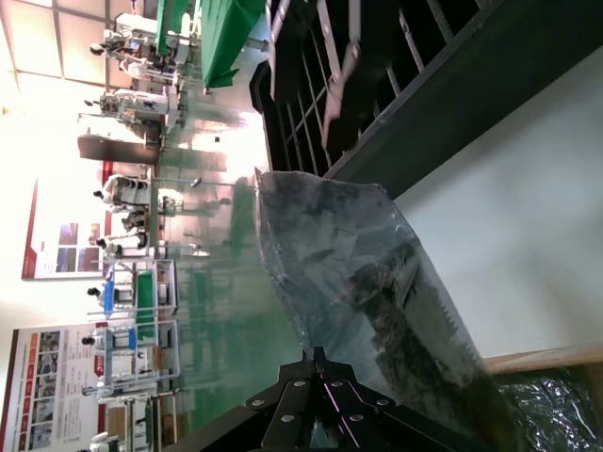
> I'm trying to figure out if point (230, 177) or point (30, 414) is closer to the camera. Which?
point (230, 177)
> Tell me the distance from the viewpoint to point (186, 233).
about 5.77 metres
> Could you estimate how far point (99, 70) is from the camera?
about 6.09 metres
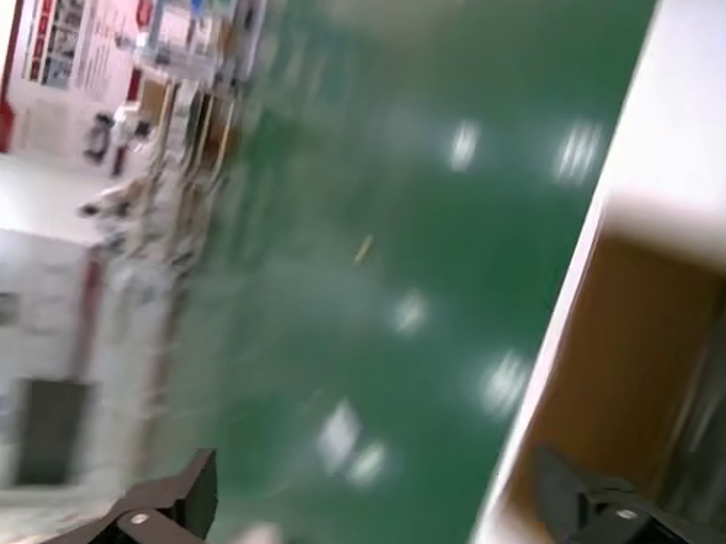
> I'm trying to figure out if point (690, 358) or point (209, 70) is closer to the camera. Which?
point (690, 358)
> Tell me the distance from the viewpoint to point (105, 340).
about 6.61 metres
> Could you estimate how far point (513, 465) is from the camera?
about 0.43 metres
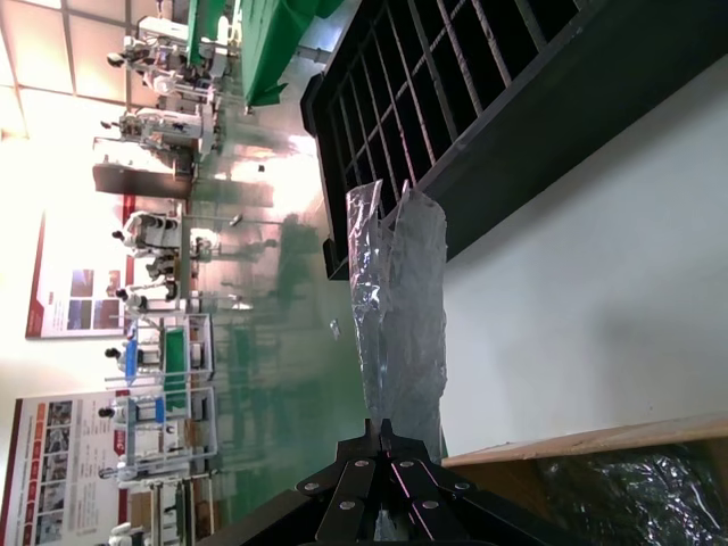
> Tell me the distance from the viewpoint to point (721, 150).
about 0.35 metres
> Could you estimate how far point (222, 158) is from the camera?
about 5.78 metres
